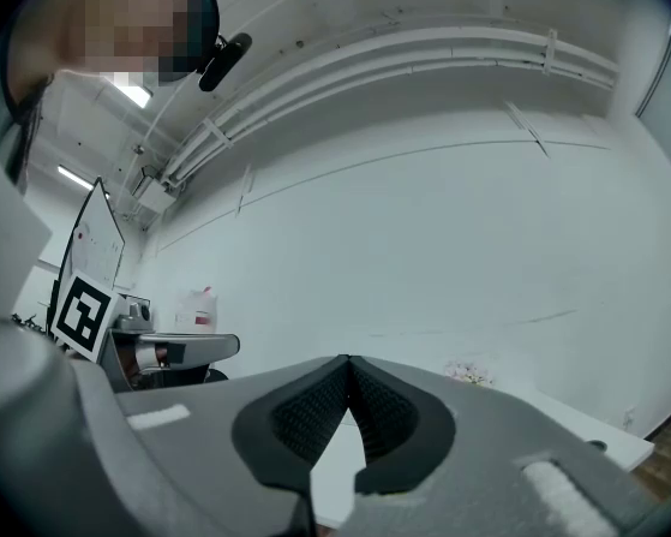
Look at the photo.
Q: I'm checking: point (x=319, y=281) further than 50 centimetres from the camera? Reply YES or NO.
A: YES
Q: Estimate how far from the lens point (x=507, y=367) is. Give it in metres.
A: 0.503 metres
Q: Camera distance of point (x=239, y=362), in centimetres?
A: 107.1 centimetres
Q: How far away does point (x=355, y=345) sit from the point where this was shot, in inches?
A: 31.8 inches
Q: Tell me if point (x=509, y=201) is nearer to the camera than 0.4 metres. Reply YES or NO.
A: NO
